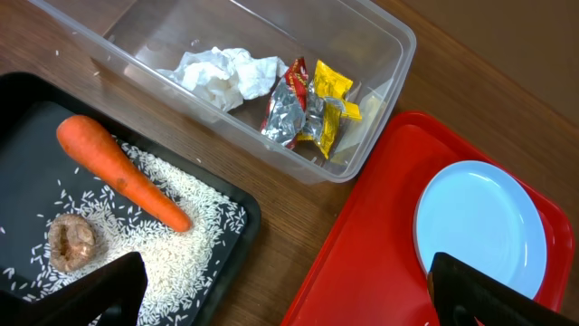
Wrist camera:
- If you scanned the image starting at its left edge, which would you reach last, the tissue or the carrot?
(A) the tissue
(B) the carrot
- A
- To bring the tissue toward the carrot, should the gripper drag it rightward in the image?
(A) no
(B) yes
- A
